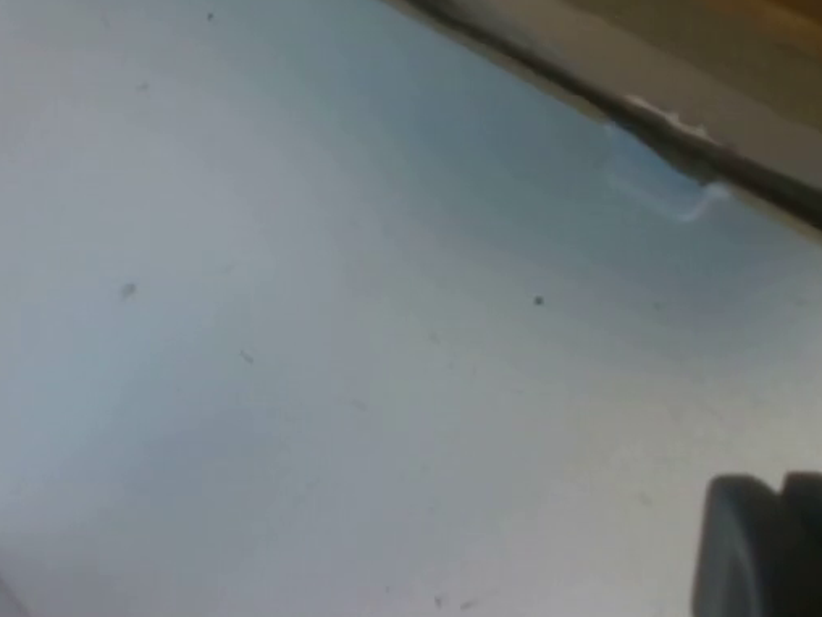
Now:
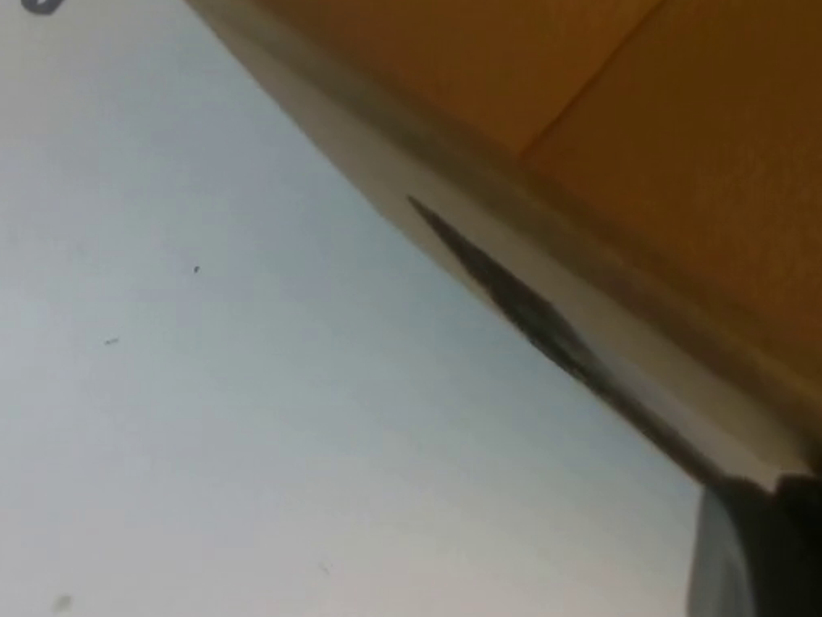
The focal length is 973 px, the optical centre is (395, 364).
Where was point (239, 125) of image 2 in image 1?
out of view
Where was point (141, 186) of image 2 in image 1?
out of view
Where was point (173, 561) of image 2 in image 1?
[230, 246]
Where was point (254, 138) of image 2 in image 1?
out of view
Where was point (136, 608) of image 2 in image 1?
[202, 287]
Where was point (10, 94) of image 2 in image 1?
out of view
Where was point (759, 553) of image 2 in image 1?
on the gripper
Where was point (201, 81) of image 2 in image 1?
out of view
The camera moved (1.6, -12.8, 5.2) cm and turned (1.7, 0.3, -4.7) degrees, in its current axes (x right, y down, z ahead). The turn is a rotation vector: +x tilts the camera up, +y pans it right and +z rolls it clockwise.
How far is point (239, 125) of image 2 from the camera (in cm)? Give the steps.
Match in image 1: out of view, so can't triangulate
Depth: about 48.9 cm
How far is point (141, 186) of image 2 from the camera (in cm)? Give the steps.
Match in image 1: out of view, so can't triangulate
Depth: about 48.4 cm
